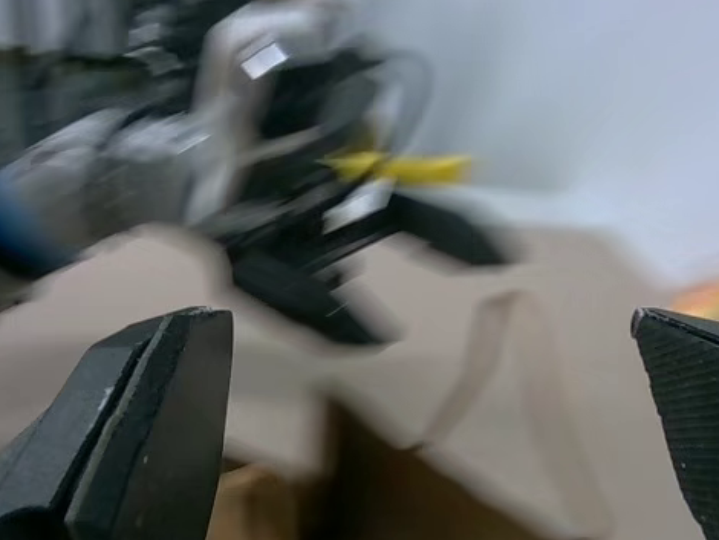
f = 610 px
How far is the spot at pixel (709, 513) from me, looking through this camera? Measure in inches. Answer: 3.2 inches
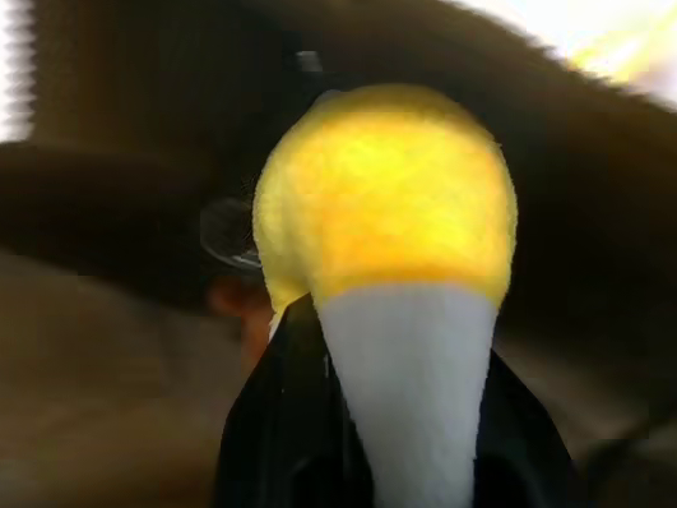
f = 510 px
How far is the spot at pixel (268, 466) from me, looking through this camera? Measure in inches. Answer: 2.1 inches
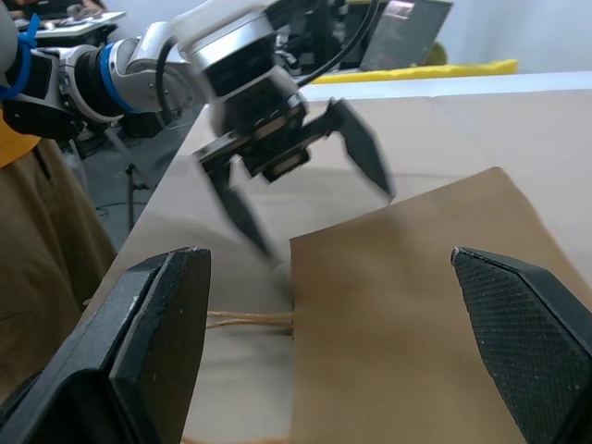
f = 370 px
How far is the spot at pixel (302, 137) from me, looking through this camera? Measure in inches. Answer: 9.6 inches
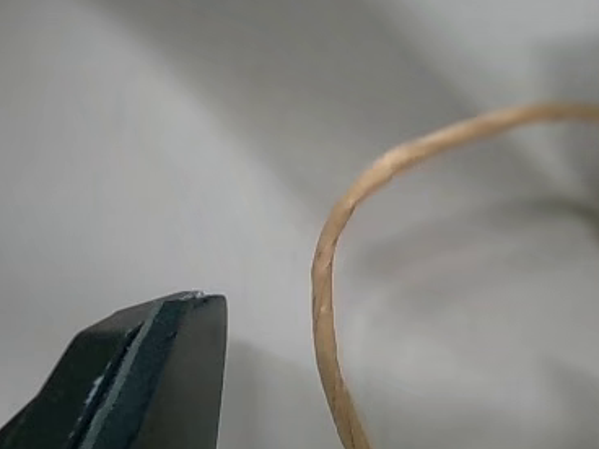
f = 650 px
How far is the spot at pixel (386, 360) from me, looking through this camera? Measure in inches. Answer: 5.0 inches
